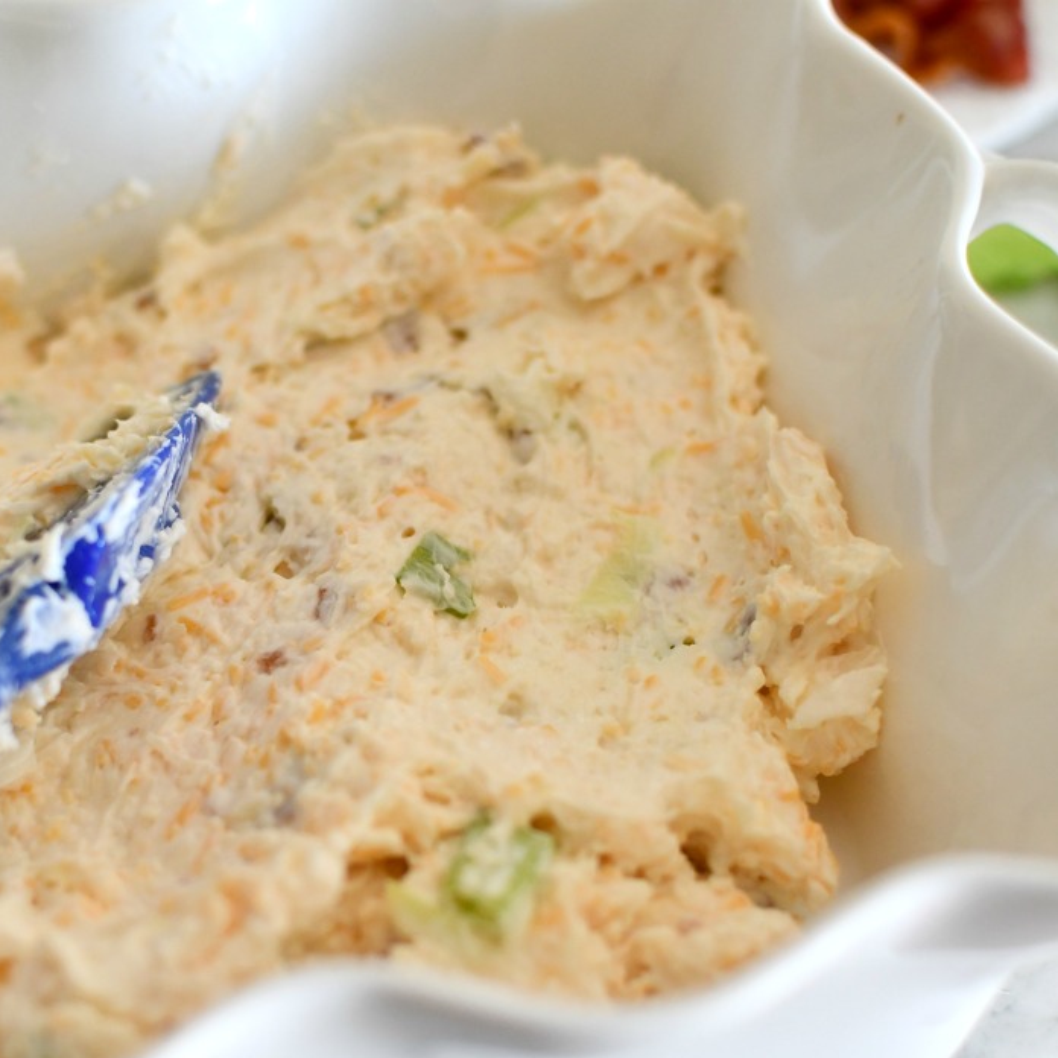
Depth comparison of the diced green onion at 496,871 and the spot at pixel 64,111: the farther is the spot at pixel 64,111.
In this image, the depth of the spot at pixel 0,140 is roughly 41 centimetres.
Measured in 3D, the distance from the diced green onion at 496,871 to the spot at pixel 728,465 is 10 centimetres.
